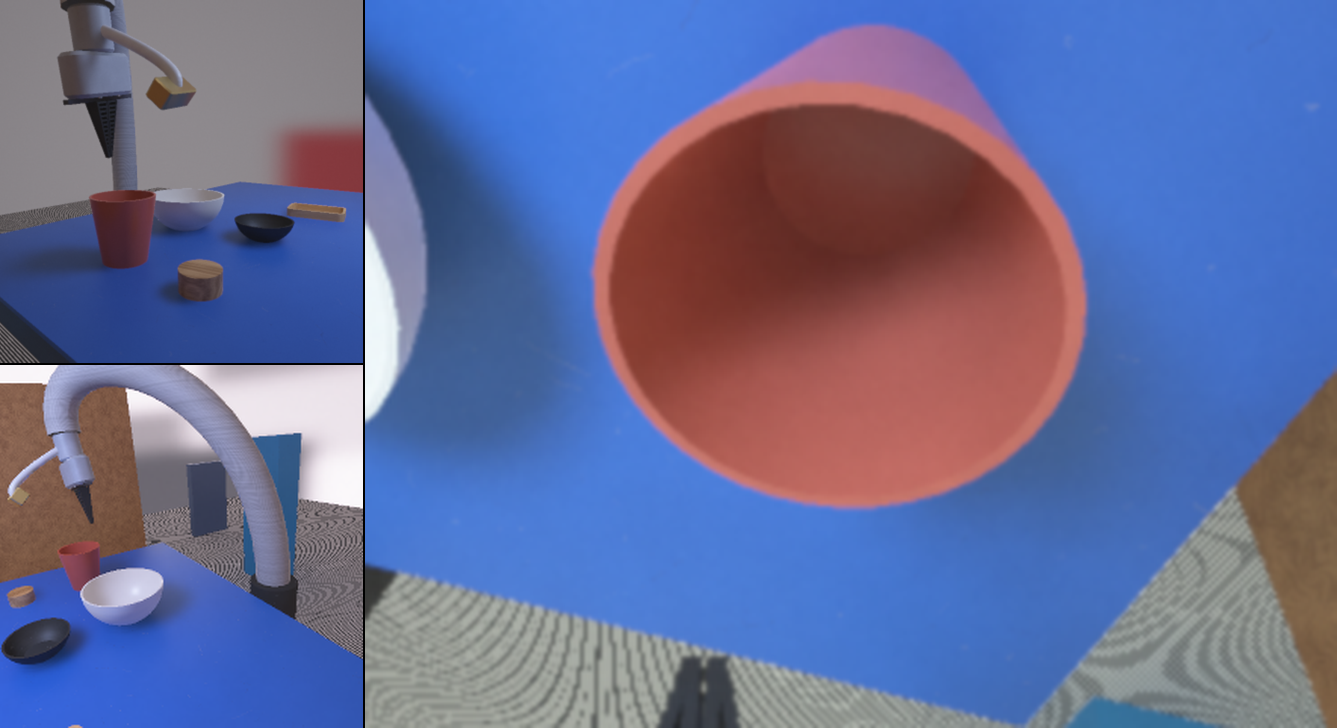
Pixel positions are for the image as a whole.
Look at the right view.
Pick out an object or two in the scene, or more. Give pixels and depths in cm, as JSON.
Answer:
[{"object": "cup", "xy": [844, 278], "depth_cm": 21.5}]

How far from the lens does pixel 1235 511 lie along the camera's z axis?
58.87 inches

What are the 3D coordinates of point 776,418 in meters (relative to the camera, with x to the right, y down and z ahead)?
(-0.018, 0.013, 0.174)

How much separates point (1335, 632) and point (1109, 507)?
276 millimetres

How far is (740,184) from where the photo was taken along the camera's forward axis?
19.4 centimetres

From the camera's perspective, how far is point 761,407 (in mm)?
174

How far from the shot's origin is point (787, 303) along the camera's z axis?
0.655ft

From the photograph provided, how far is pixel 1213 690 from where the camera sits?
6.040ft

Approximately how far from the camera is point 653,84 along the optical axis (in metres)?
0.204

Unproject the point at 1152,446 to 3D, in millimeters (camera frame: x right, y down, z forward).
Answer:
(99, 29, 259)

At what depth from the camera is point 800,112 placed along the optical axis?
201 mm

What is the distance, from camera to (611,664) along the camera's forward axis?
2.098 m

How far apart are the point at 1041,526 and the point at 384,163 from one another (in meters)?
0.242
